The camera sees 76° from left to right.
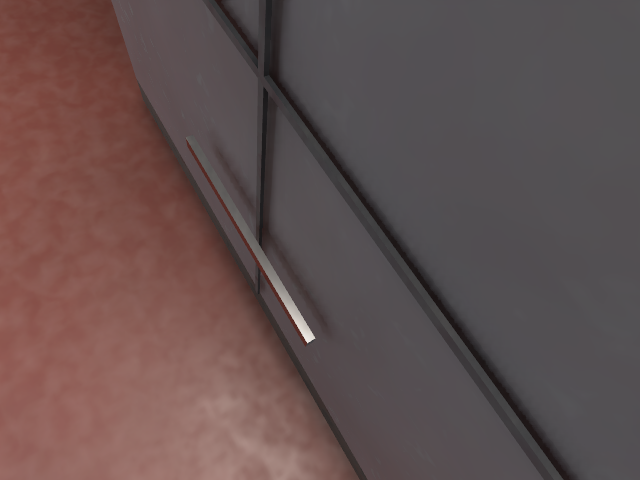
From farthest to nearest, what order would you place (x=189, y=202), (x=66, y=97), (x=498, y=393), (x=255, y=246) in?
1. (x=66, y=97)
2. (x=189, y=202)
3. (x=255, y=246)
4. (x=498, y=393)

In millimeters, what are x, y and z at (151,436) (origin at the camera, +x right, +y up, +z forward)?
(-333, -388, 809)

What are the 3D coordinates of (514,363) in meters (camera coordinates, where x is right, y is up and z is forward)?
(0.115, -0.073, 0.243)

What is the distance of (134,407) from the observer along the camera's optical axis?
32.58 inches

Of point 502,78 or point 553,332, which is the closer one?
point 502,78

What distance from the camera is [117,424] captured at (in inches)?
31.89

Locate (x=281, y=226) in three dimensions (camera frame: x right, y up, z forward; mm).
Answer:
(-50, 18, 534)

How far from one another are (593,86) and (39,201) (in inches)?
45.29

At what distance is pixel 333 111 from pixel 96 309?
82.2 centimetres

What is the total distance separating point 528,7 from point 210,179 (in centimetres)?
50.7

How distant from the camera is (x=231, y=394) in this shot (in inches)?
34.02

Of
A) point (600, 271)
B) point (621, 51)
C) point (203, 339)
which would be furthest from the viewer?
point (203, 339)

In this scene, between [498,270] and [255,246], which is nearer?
[498,270]

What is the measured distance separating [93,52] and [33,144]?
14.18 inches

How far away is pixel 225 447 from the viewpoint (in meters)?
0.819

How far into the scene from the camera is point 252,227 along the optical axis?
0.680 meters

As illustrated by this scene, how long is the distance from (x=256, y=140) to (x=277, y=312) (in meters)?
0.428

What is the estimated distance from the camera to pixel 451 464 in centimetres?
39.0

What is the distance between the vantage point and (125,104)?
1.157 meters

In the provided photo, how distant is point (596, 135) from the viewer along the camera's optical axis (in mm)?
147

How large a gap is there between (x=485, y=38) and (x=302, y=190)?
0.865ft

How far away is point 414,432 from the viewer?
1.440ft

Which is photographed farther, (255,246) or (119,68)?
(119,68)
